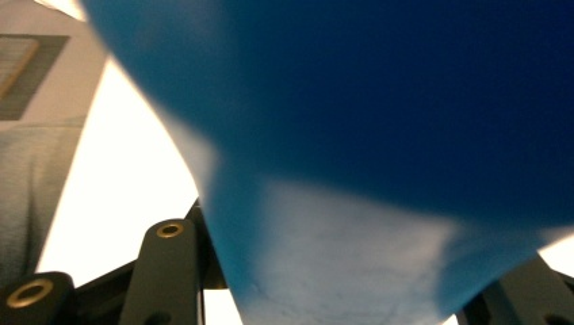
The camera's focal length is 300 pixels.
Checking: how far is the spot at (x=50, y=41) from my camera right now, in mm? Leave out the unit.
1444

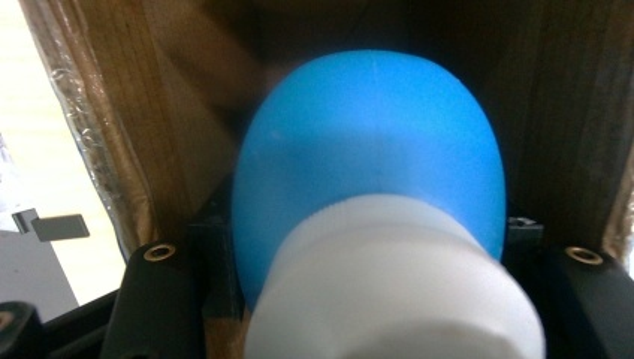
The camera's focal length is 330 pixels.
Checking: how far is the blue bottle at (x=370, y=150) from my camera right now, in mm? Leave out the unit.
66

